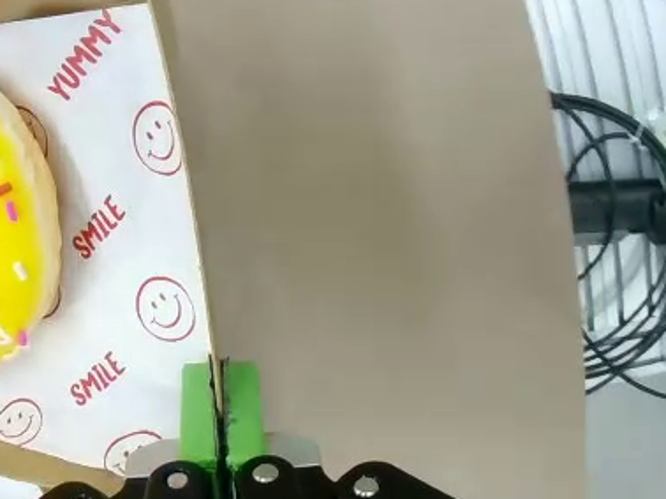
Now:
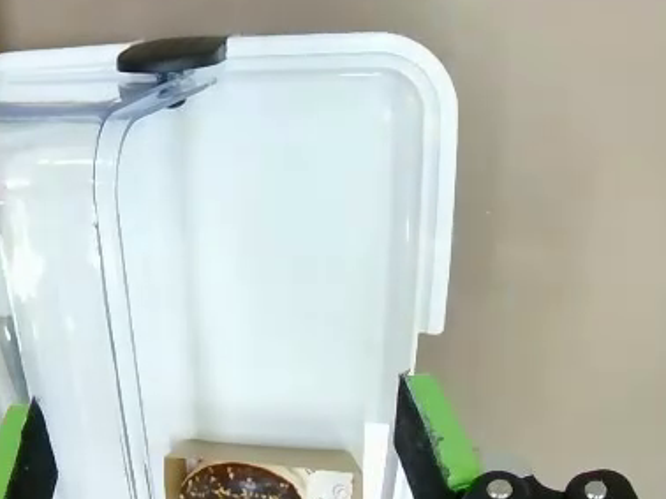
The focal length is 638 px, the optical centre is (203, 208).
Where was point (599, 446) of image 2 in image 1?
[431, 316]
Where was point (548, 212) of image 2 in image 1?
[239, 58]
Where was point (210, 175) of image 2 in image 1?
out of view
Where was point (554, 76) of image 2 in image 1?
out of view
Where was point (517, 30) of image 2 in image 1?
out of view
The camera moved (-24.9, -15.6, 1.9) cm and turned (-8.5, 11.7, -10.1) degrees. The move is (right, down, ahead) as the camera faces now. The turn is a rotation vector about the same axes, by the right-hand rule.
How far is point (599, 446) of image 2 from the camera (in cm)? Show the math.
Match in image 1: (431, 316)
Lens distortion: too large to triangulate
Estimated depth ≈ 39.9 cm
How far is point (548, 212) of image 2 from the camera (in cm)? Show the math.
Match in image 1: (239, 58)
Lens distortion: too large to triangulate
Estimated depth ≈ 35.7 cm
